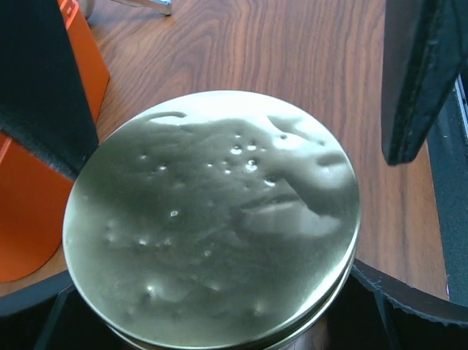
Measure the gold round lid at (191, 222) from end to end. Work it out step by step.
Physical size ~ 7.8 cm
Endpoints: (63, 229), (359, 213)
Size in the image = sqrt((359 - 63)**2 + (229 - 213)**2) = 296 px
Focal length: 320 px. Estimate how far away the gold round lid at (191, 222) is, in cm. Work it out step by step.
Distance = focal length * physical size / size in the image = 320 * 7.8 / 296 = 8.4 cm
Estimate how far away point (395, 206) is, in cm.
16.7
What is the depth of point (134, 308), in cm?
7.1
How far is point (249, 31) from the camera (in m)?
0.276
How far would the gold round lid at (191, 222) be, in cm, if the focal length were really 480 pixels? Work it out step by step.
Distance = focal length * physical size / size in the image = 480 * 7.8 / 296 = 12.6 cm
